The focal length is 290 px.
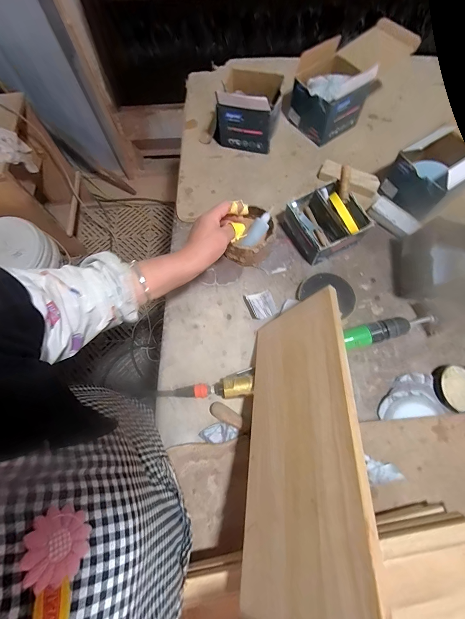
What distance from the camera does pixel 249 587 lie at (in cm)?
32.7

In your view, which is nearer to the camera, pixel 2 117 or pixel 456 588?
pixel 456 588

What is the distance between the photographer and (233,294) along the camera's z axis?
0.631 metres

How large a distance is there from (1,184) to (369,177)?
1.292 metres

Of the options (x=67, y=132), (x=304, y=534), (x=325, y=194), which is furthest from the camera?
(x=67, y=132)

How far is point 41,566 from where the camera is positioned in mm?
150

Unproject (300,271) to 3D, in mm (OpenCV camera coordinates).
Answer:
(153, -87, 647)

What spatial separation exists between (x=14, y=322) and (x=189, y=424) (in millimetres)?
352

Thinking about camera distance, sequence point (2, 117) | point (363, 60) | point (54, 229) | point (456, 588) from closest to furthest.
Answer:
point (456, 588) < point (363, 60) < point (2, 117) < point (54, 229)

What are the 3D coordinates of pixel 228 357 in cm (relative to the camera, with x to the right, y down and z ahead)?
(-0.8, 9.8, 58.2)

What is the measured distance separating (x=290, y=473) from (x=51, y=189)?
5.736 feet

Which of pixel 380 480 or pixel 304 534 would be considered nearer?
pixel 304 534

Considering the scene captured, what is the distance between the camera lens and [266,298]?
618mm

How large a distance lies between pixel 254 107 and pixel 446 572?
2.912 ft

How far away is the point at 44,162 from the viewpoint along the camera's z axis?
53.95 inches

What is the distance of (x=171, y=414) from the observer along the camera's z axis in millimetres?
541

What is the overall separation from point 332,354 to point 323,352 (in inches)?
0.71

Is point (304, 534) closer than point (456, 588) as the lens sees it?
Yes

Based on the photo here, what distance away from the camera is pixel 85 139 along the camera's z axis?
1.599 m

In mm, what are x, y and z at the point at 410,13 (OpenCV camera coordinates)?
(825, -1375, 1322)

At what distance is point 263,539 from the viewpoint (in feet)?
1.142

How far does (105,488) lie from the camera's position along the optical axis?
203mm

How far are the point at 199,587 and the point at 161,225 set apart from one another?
1576mm
